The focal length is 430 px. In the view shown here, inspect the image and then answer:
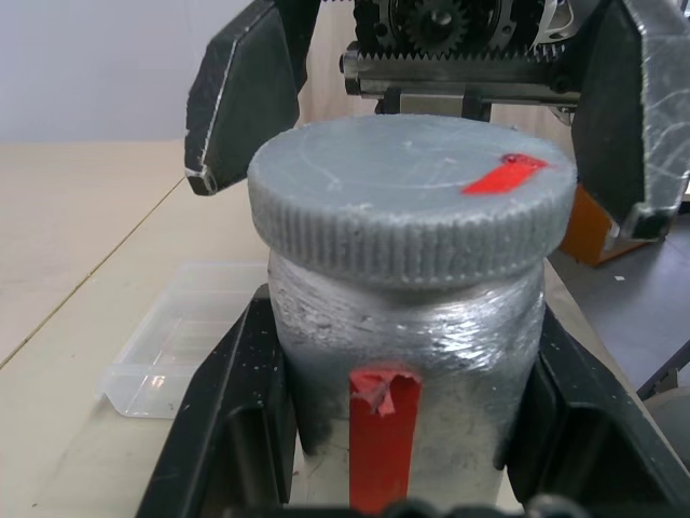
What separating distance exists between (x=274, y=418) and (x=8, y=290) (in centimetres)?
38.2

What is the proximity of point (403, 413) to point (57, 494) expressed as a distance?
21.7cm

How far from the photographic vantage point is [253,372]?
6.3 centimetres

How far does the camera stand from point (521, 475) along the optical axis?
6.8cm

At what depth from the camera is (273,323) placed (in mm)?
72

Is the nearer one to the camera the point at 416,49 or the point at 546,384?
the point at 546,384

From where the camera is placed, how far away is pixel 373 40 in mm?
116

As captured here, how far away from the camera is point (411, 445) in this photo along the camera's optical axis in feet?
0.206

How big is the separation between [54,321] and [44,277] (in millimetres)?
71

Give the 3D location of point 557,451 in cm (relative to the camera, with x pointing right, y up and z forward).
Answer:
(3.1, -2.8, 6.1)

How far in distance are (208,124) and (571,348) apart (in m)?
0.069

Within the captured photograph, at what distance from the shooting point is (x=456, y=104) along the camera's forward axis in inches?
4.57

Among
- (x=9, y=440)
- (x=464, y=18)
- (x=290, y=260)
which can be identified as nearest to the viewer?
(x=290, y=260)

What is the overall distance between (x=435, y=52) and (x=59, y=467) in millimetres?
248

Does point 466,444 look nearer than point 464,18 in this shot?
Yes

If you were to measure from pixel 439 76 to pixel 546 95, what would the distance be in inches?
1.10

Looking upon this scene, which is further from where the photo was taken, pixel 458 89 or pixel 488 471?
pixel 458 89

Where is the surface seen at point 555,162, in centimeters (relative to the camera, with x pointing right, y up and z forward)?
(3.1, 1.4, 6.2)

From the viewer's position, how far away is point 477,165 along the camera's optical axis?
0.060 m

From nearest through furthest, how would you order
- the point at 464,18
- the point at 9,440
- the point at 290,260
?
the point at 290,260 < the point at 464,18 < the point at 9,440

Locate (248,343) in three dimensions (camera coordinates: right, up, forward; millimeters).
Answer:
(-16, -13, 68)

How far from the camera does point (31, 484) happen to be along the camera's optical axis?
0.201m

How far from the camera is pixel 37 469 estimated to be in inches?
8.15
